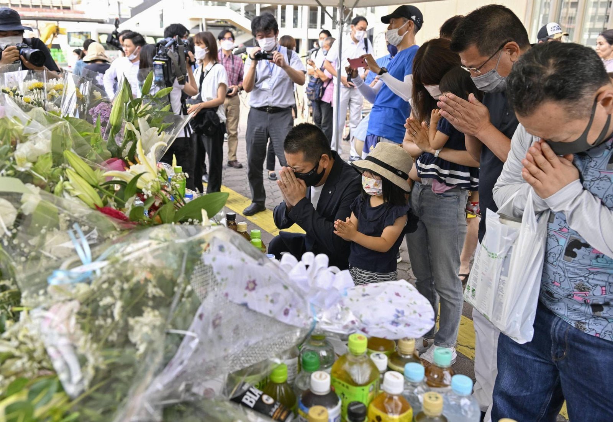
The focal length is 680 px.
Input: Which of the surface at (173, 356) or the sun hat at (388, 164) is the shorter distance from the camera?
Output: The surface at (173, 356).
Input: From the viewpoint of this shot, is the surface at (32, 199) under 1.1 m away?
Output: No.
Input: Camera-to-surface at (117, 312) range? No need to be exact.
Output: About 2.0 m.
Input: Can you tell how far the surface at (165, 339) is from the camera? No need to be exact.
Output: About 2.0 m.
Input: Distance between the surface at (165, 339) and the sun hat at (388, 164) please
No need to be exact.
Output: About 1.5 m.
